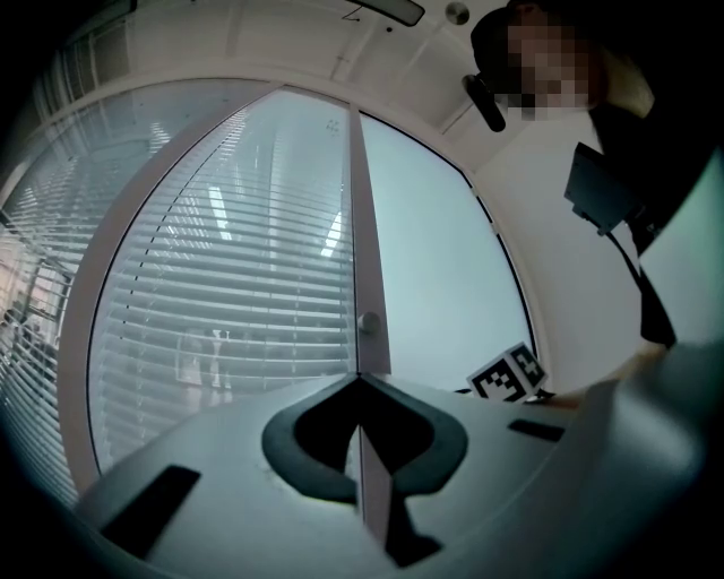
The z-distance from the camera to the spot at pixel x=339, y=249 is 0.28 m.
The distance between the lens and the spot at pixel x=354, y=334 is 0.23 m.
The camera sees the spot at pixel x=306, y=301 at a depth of 0.23 m.
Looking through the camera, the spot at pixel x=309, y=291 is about 0.24 m away.
